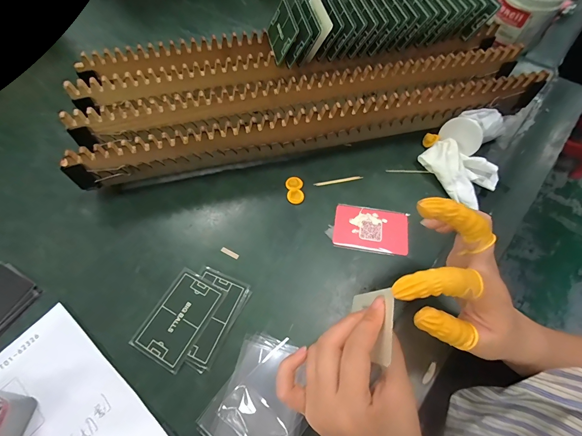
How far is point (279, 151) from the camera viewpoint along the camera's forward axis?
0.374 m

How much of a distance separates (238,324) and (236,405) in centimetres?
7.0

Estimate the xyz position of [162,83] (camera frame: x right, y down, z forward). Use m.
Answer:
(-0.164, -0.172, 0.381)

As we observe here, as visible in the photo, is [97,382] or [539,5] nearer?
[97,382]

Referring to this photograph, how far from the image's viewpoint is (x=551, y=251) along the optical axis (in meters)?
1.155

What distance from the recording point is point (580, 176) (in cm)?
132.9

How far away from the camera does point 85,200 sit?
36.9 cm

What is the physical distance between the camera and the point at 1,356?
0.946 ft

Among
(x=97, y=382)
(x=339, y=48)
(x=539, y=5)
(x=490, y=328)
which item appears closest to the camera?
(x=490, y=328)

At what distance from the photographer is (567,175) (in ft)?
4.289

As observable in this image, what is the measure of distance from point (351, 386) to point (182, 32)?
604 mm

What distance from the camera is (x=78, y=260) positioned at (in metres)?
0.334

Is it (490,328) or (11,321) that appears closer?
(490,328)

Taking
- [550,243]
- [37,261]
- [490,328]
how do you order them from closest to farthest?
[490,328]
[37,261]
[550,243]

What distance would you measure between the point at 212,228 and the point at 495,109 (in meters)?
0.396

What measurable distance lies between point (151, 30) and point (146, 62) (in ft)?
0.637

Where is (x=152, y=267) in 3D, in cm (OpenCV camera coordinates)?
(-15.5, 5.6, 33.1)

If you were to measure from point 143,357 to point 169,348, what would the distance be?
0.025 meters

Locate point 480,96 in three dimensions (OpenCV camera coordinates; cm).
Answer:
(24.0, -15.4, 37.8)

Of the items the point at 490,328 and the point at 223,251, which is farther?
the point at 223,251

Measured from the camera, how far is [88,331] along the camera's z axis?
297 millimetres

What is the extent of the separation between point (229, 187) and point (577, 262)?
141.3 cm

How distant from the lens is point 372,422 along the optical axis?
0.191m
